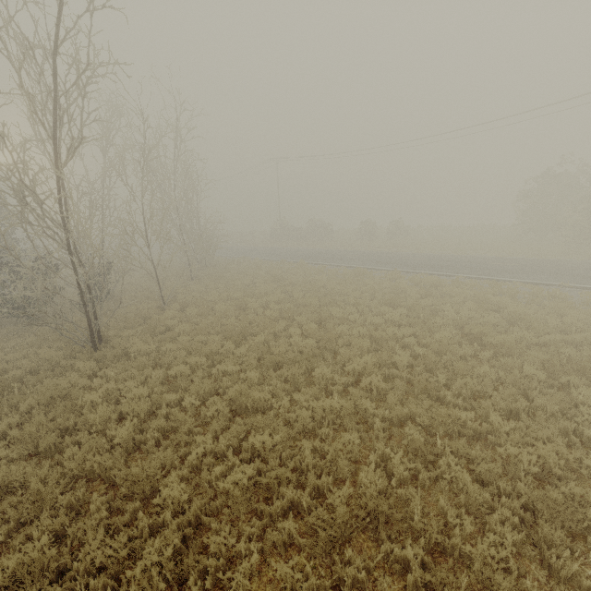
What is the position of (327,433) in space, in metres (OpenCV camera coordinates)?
(0.70, 3.04, 6.50)

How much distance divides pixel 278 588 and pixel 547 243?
31.2 meters

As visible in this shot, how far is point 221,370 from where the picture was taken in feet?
31.0

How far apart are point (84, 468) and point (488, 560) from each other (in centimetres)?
687

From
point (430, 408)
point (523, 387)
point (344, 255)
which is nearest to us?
point (430, 408)

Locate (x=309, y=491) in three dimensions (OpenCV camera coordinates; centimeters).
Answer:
(24, 335, 505)

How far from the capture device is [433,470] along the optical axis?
5328 mm

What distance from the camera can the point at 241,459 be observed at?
5875mm

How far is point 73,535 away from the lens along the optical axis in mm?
4652

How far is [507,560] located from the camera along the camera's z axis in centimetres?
400

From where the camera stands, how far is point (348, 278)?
1761cm

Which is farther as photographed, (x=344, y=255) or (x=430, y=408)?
(x=344, y=255)

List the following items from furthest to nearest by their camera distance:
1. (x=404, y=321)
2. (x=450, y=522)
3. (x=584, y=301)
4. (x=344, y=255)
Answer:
(x=344, y=255) > (x=584, y=301) > (x=404, y=321) > (x=450, y=522)

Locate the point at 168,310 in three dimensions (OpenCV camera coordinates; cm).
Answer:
(-614, 74, 1430)

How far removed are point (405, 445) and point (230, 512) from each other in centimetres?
365

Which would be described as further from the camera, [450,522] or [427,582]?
[450,522]

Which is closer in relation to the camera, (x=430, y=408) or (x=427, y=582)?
(x=427, y=582)

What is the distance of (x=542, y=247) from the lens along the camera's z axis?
24.3 metres

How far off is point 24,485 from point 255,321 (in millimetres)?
8249

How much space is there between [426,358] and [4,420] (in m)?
10.9

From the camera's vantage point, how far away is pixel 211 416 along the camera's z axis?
7406 mm

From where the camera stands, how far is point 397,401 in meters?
7.20
